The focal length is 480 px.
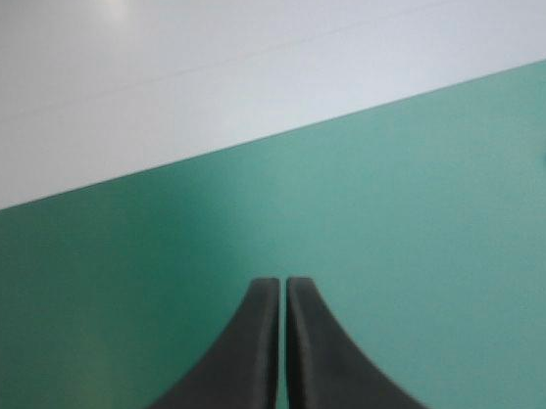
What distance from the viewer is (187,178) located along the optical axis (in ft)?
2.263

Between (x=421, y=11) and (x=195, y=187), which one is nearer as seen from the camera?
(x=195, y=187)

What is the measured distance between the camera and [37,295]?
589 mm

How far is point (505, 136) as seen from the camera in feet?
2.143

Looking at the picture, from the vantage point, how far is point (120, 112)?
2.690ft

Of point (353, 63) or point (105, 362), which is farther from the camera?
point (353, 63)

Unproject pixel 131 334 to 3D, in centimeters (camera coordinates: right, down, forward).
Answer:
(-15.2, 14.0, 53.6)

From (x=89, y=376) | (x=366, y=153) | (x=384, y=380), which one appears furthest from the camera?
(x=366, y=153)

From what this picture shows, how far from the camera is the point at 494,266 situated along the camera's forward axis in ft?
1.723

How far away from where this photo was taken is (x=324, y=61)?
2.751ft

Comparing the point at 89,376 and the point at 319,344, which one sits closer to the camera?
the point at 319,344

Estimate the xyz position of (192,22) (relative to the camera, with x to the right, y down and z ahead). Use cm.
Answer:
(-16.4, -37.5, 98.3)

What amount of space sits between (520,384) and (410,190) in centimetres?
25.2

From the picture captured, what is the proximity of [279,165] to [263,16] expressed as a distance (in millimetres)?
437

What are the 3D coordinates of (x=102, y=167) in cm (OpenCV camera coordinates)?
(-25.5, -5.6, 73.2)

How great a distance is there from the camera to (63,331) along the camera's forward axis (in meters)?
0.551

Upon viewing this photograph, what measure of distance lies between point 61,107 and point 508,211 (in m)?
0.725

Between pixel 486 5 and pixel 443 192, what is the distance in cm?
48.5

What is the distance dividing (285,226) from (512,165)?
11.78 inches

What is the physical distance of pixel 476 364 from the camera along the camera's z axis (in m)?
0.461

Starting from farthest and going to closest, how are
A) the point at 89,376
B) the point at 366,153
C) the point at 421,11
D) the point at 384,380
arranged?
the point at 421,11 > the point at 366,153 > the point at 89,376 > the point at 384,380

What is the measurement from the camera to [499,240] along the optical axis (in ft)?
1.793
